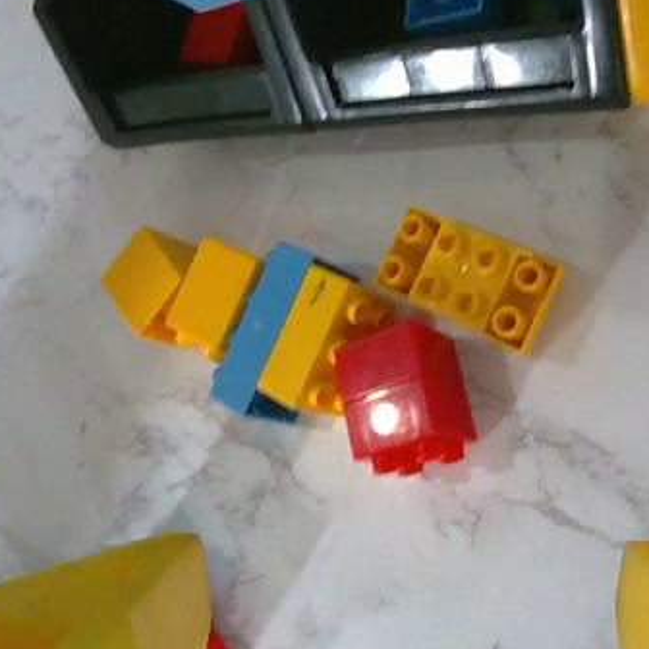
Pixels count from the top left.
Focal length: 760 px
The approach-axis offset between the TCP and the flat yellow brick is sixteen centimetres.
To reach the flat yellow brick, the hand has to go right.
